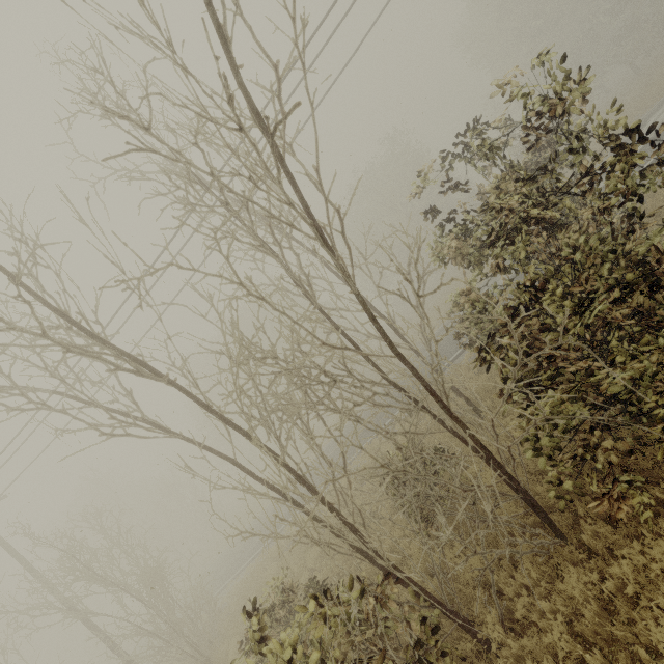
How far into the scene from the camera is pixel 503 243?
184 inches

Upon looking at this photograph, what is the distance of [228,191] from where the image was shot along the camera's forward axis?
141 inches

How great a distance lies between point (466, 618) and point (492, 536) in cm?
145

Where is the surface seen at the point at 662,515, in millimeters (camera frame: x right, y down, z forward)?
(4631, 2566, 4652)

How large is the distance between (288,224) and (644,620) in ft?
20.8

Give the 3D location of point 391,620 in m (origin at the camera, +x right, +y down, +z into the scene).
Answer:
(0.90, 4.38, 5.04)

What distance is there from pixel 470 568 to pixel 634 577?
117 inches

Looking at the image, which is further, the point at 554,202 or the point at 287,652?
the point at 554,202

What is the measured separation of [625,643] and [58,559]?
61.9 feet

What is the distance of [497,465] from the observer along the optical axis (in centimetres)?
490

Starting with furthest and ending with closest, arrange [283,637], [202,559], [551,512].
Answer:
[202,559] → [551,512] → [283,637]

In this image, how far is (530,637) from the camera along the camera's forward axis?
179 inches

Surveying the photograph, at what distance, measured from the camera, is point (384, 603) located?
4.59 m

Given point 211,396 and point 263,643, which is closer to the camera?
point 263,643

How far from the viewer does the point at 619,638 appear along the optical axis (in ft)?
13.5

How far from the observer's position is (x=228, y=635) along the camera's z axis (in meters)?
13.2

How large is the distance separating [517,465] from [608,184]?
6122 millimetres

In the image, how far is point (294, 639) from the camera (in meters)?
3.65

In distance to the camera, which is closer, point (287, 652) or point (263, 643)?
point (287, 652)

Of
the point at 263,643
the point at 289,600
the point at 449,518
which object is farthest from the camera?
the point at 449,518

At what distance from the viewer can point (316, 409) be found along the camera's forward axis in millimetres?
5250
